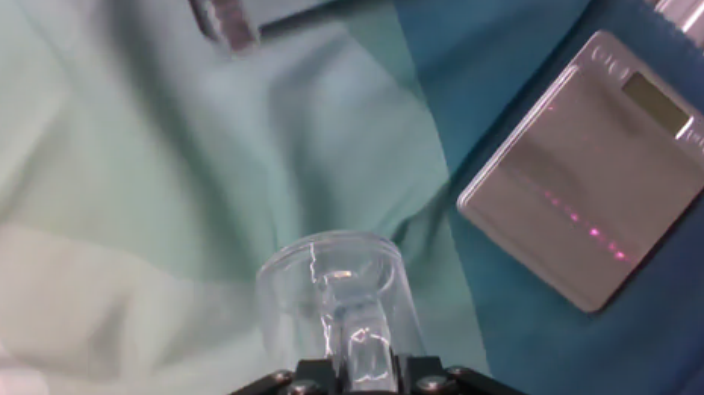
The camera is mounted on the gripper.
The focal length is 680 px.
- depth reading for point column 685, row 336 (millimeters): 405
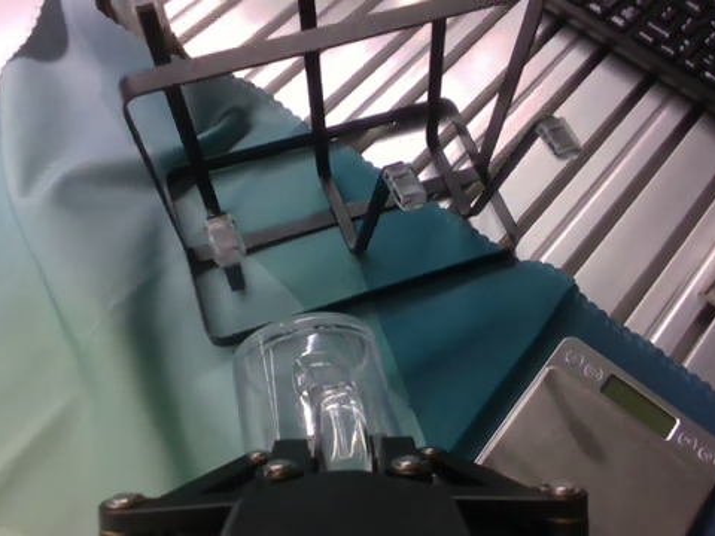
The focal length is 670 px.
- depth reading for point column 609, row 122 (millimeters): 478
